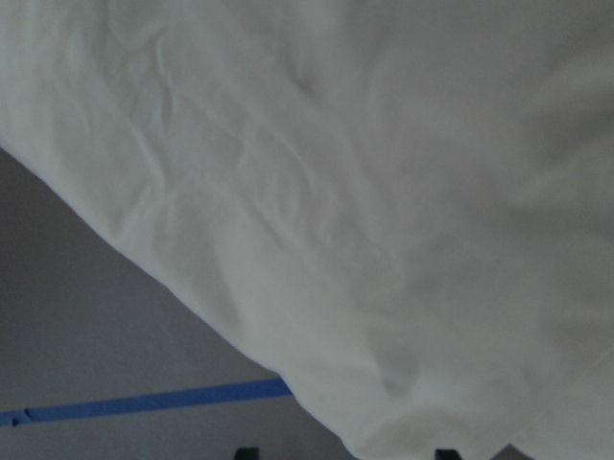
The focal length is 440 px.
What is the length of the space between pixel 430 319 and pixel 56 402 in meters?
0.233

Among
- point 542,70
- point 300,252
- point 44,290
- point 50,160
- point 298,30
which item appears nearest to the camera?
point 542,70

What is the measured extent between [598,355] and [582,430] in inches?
1.40

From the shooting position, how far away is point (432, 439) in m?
0.191

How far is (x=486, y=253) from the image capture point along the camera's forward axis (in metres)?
0.167

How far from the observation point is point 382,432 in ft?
0.641

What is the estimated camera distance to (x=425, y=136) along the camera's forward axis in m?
0.162

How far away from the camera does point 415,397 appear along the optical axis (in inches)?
7.24

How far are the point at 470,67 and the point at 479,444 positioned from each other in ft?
0.493

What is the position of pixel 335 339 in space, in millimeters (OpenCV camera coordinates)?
(12, 48, 190)

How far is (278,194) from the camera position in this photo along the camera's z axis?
185mm

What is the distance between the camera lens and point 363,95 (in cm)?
16.6

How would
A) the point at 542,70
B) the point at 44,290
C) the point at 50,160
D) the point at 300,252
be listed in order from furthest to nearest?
the point at 44,290 → the point at 50,160 → the point at 300,252 → the point at 542,70

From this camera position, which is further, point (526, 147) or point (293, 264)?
point (293, 264)

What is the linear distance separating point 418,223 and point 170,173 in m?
0.109

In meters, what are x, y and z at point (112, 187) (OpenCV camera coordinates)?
(-0.091, -0.019, 0.207)

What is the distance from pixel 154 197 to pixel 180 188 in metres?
0.014

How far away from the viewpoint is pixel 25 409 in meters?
0.281

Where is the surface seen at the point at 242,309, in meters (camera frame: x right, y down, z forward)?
(-0.030, 0.037, 0.204)

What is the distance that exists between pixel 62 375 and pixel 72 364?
13 millimetres

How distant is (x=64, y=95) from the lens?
20.6 cm

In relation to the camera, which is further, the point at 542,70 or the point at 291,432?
the point at 291,432

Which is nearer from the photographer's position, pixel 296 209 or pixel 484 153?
pixel 484 153
